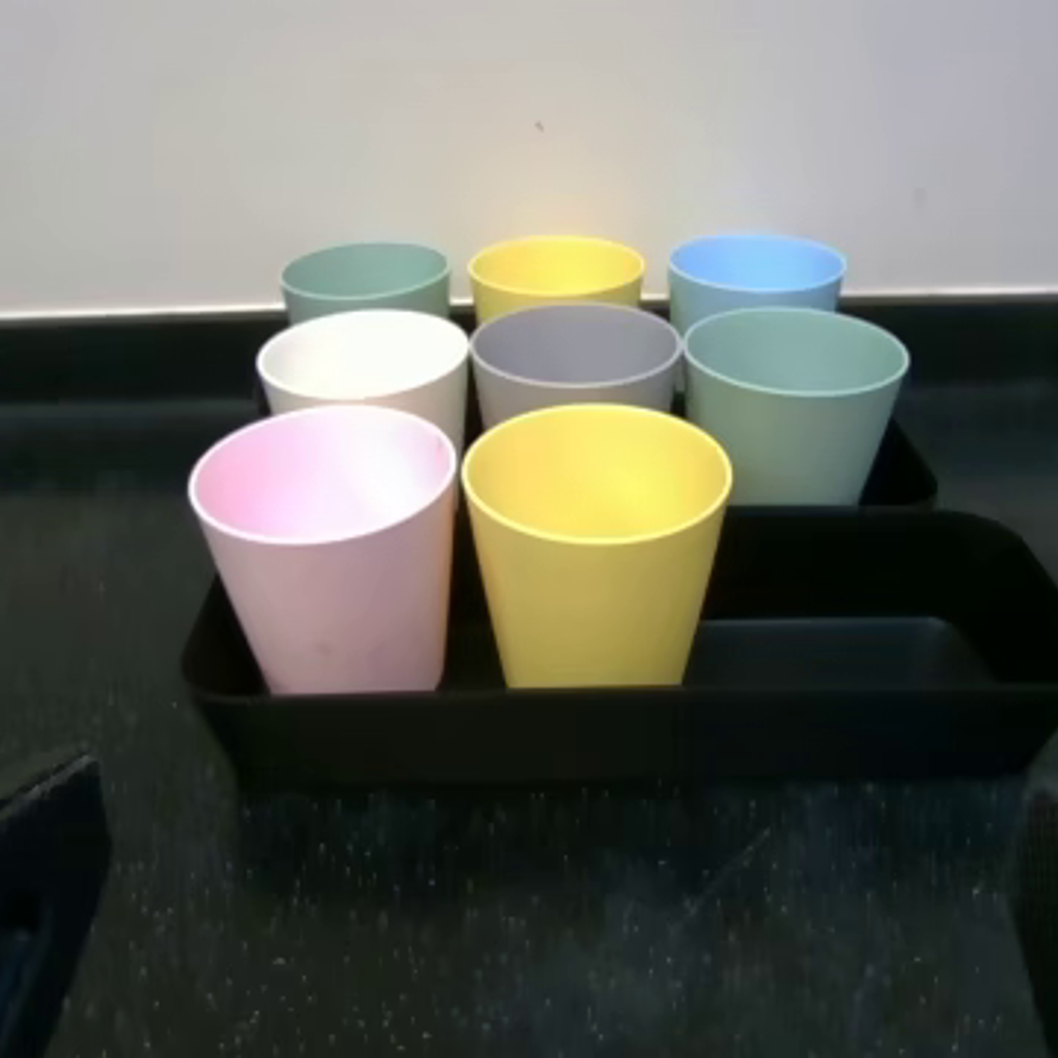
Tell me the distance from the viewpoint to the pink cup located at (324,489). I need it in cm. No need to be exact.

About 33 centimetres

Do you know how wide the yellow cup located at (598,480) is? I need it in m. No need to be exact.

About 0.07 metres

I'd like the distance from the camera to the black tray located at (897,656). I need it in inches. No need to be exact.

About 14 inches

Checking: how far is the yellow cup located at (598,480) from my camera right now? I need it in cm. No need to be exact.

About 34 centimetres

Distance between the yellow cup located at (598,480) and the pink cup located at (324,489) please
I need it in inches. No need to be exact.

About 4 inches

